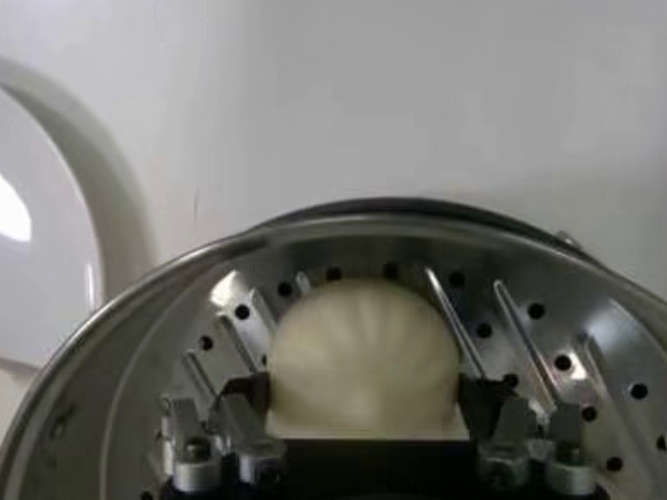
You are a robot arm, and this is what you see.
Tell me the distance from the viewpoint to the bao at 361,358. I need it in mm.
233 mm
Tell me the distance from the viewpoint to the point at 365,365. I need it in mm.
232 mm
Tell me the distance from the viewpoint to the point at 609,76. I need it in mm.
355 mm
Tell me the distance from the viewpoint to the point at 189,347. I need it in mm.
263 mm
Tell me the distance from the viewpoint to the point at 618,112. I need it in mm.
357 mm
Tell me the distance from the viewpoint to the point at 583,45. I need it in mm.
355 mm
